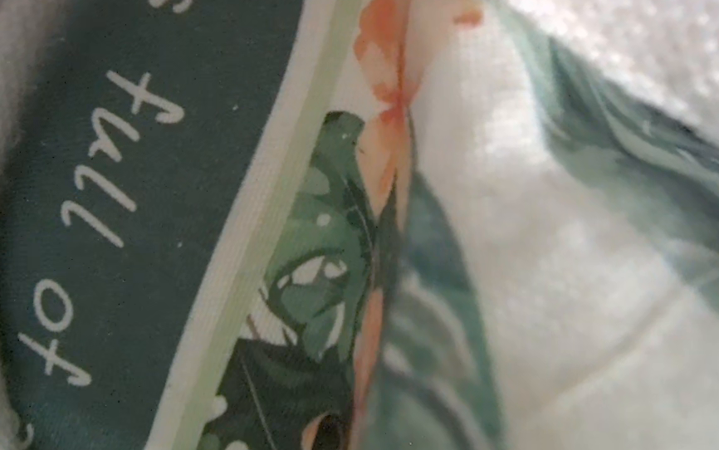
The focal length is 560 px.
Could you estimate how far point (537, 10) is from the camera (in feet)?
0.184

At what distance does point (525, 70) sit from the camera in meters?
0.064

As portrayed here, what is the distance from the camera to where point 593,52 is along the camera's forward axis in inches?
2.23

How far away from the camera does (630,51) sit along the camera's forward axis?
5.5 cm

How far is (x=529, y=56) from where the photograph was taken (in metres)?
0.064

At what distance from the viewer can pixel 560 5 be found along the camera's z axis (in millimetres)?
55

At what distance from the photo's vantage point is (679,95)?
55 millimetres

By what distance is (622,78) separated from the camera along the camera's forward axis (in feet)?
0.189
